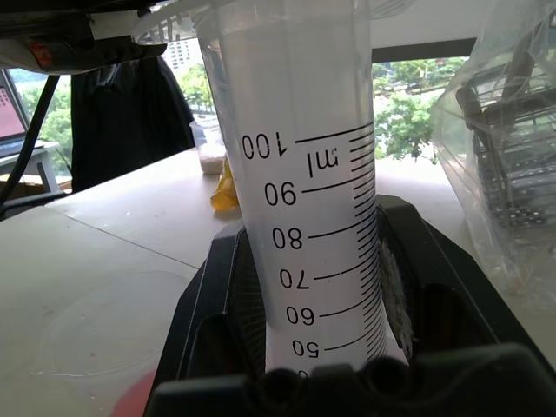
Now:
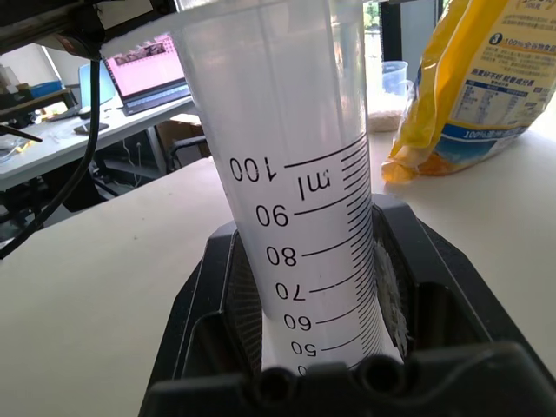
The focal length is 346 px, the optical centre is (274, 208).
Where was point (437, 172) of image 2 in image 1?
hidden
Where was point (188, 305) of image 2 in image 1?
on the gripper
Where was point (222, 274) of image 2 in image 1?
on the gripper
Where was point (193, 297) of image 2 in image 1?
on the gripper
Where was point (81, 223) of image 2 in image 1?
out of view
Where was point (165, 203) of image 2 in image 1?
out of view
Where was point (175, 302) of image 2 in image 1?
on the gripper
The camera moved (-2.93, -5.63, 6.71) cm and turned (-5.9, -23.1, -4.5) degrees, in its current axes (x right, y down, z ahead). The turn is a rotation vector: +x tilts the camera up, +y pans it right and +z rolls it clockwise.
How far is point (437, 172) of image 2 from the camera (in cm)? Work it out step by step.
Match in image 1: hidden, so can't triangulate
Depth ≈ 37.1 cm
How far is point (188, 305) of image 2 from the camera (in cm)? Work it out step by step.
Match in image 1: it moves with the camera, so can't triangulate
Depth ≈ 6.4 cm
